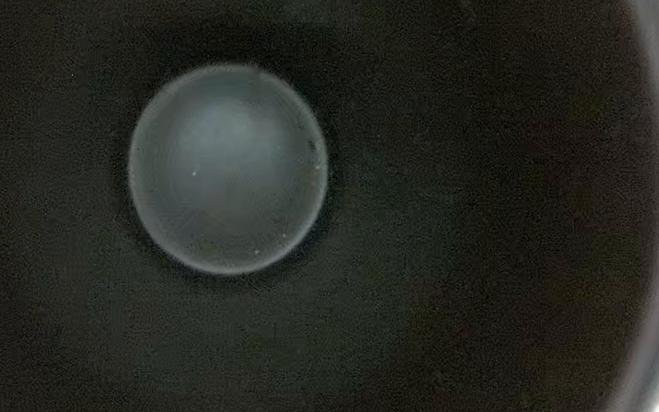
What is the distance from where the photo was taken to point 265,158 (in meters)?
0.14

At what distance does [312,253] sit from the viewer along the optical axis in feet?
0.43

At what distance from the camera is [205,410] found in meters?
0.09

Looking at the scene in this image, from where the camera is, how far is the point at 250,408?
0.09 metres
